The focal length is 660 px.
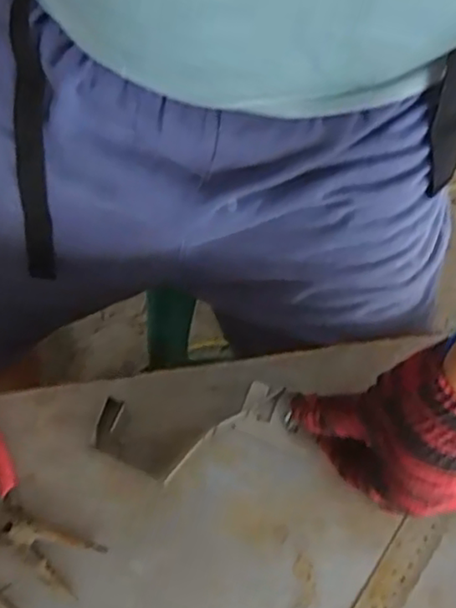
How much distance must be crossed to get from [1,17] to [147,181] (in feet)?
0.504

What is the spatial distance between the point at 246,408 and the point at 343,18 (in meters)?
0.247

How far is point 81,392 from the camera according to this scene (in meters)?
0.456

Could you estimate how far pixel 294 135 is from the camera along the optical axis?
43.8 cm

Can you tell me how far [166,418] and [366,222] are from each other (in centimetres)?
19.1

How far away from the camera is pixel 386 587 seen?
42.0 centimetres

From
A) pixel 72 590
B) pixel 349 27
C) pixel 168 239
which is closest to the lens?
pixel 349 27

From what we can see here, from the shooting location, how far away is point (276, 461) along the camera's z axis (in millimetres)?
443

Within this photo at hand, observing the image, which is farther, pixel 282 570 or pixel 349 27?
pixel 282 570

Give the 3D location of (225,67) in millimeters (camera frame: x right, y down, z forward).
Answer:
(-2, -125, 359)

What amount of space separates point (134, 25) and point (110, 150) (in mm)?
132

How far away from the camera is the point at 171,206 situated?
0.466 metres

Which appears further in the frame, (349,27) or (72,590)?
(72,590)

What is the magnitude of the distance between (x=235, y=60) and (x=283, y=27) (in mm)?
34

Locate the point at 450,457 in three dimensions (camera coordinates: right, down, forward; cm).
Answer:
(11.6, 8.1, 35.0)

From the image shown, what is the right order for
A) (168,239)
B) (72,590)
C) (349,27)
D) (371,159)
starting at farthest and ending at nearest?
(168,239), (371,159), (72,590), (349,27)

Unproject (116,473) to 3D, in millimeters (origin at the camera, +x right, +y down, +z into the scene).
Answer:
(-75, 115, 438)

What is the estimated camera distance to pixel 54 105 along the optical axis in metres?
0.454

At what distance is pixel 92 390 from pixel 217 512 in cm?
11.9

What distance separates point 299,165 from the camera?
0.449 m

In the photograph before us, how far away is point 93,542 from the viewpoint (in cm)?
41.5

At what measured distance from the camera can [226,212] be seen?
462mm
